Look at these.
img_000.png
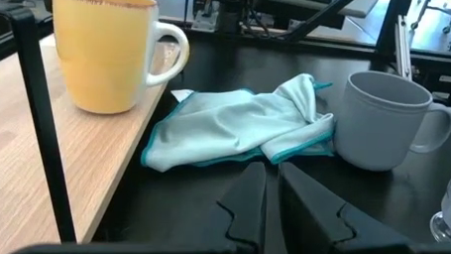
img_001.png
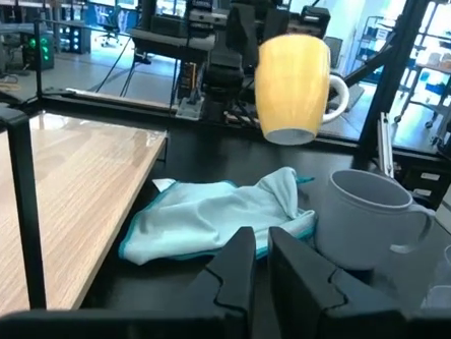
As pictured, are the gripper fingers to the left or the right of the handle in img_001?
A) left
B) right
A

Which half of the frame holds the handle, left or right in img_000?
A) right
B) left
A

